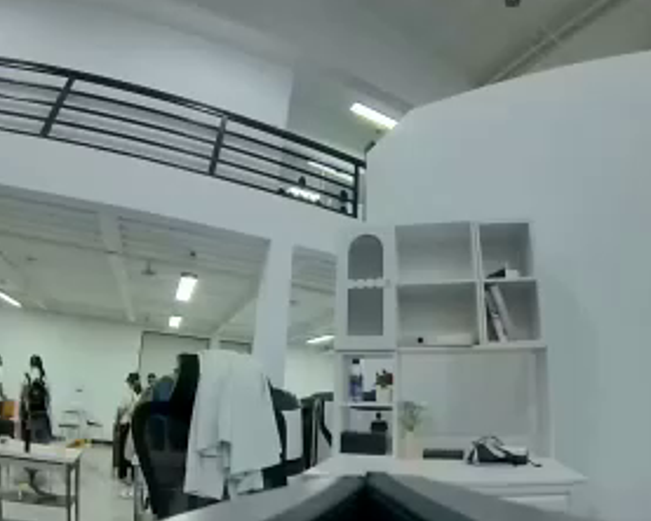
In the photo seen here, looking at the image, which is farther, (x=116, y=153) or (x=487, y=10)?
(x=487, y=10)

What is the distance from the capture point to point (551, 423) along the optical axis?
4.065 feet

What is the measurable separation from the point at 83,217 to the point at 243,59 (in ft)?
8.45

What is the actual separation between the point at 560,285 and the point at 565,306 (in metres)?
0.12

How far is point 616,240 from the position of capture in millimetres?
1400

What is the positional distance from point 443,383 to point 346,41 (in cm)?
443.5

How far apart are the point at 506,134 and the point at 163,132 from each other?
9.666 ft

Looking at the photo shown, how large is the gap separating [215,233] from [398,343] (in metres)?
2.11

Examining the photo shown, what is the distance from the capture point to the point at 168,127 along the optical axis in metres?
3.23

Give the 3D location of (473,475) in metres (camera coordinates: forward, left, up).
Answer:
(1.057, -0.529, -0.774)

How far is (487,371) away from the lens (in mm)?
1891

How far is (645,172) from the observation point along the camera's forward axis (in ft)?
4.33

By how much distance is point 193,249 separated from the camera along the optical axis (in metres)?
3.90

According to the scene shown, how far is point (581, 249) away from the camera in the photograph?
1567 millimetres

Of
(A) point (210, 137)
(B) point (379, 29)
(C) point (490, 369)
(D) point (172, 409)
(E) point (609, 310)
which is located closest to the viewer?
(D) point (172, 409)

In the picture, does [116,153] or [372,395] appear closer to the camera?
[372,395]

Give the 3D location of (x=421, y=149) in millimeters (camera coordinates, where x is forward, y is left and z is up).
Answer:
(3188, -880, 1060)

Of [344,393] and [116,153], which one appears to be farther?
[116,153]

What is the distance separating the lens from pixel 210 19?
12.462ft

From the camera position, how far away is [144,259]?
13.134 ft

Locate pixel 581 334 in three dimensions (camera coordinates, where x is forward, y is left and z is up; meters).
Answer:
(1.451, -1.264, -0.339)

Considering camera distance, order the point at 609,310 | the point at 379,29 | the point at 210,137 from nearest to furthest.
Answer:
the point at 609,310, the point at 210,137, the point at 379,29

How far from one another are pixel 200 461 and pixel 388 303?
3.641ft
